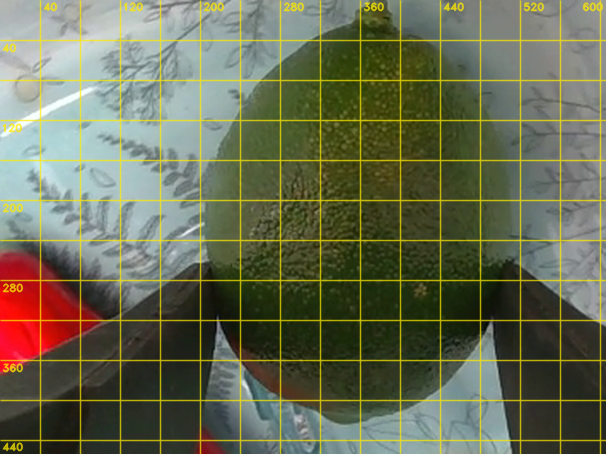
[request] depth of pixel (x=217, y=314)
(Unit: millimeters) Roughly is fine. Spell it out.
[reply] One hundred forty-four millimetres
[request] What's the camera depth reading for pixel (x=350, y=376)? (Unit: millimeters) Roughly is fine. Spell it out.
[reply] One hundred twenty-eight millimetres
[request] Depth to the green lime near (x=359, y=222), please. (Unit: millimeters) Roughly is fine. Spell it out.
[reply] One hundred eighteen millimetres
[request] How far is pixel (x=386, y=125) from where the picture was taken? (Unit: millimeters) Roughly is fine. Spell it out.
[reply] One hundred nineteen millimetres
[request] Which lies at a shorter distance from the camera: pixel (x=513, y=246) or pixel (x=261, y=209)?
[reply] Pixel (x=261, y=209)
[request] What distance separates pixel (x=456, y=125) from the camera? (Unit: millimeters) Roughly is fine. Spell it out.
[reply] One hundred twenty-four millimetres
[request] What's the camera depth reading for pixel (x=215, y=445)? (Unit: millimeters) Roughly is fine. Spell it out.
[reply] Two hundred seven millimetres
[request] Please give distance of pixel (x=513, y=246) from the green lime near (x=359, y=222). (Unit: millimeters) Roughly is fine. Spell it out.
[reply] Seventy-six millimetres
